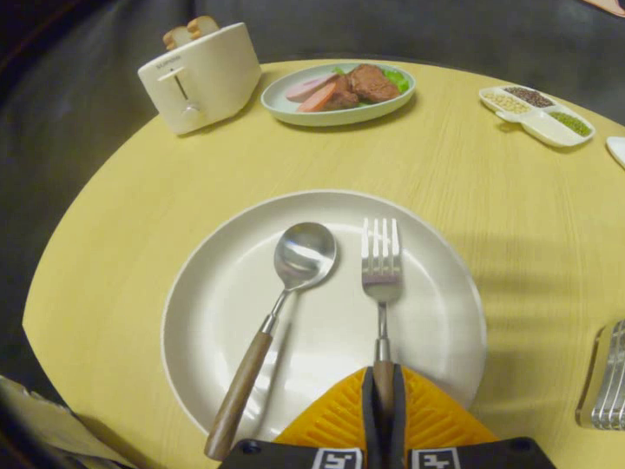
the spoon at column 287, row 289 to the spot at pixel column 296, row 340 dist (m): 0.041
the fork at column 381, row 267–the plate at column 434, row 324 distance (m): 0.057
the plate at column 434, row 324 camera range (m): 0.165
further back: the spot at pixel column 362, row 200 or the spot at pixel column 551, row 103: spot at pixel column 551, row 103
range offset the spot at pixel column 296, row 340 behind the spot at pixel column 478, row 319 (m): 0.043
